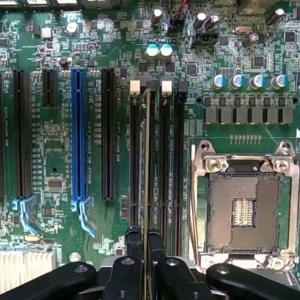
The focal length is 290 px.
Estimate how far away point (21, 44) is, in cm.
20.4
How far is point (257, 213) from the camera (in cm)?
20.3
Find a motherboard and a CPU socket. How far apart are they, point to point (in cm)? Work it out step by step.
Motherboard: at (52, 134), depth: about 20.8 cm
CPU socket: at (243, 207), depth: about 20.4 cm
Gap across the image: about 14.6 cm
Depth gap = 20.8 - 20.4 = 0.4 cm
Straight-line distance = sqrt(gap across the image^2 + depth gap^2) = sqrt(14.6^2 + 0.4^2) = 14.6 cm
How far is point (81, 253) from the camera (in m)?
0.213
